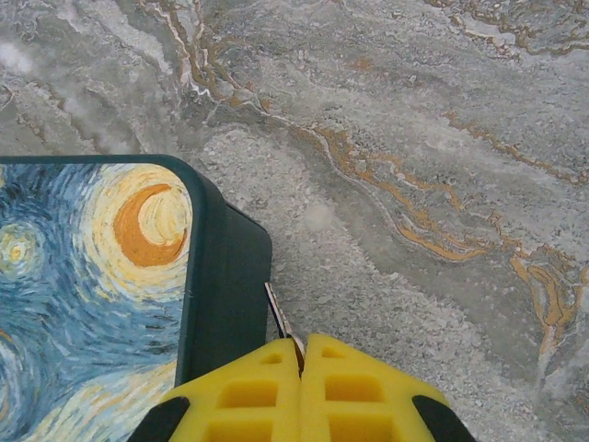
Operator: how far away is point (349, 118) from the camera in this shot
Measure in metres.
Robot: 0.16 metres
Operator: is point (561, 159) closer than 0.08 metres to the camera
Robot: Nope
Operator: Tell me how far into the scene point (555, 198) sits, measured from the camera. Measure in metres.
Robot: 0.14 metres
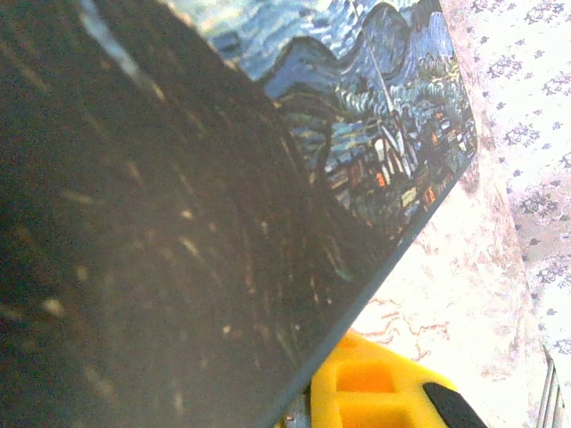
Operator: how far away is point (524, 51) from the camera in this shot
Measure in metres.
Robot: 0.53 metres
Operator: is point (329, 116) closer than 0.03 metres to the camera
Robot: Nope
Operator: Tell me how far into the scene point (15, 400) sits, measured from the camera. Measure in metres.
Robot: 0.03 metres
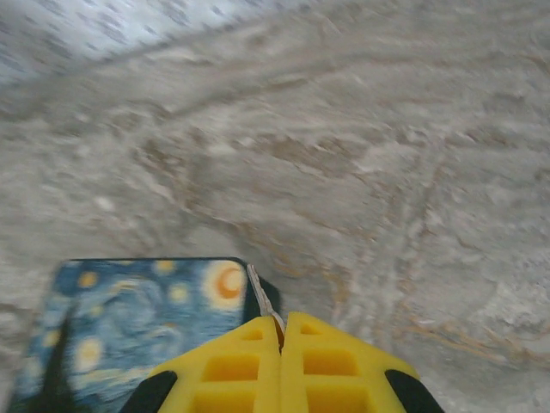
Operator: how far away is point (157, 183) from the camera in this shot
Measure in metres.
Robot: 0.38 metres
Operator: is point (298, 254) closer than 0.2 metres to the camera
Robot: Nope
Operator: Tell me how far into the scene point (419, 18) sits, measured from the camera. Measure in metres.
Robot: 0.36 metres
